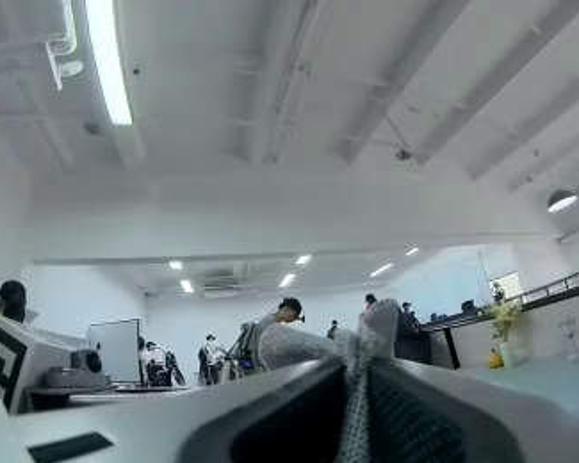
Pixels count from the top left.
The scene depth at the point at (458,77) is 2.6 metres.
The point at (472,107) and the point at (218,191) sit about 3.6 metres from each other.
From the lens, the point at (175,186) is about 3.1 metres away.
Along the camera's viewing axis, the point at (318,148) is 3.6 metres out.
The point at (218,191) appears at a camera distance of 3.2 metres.
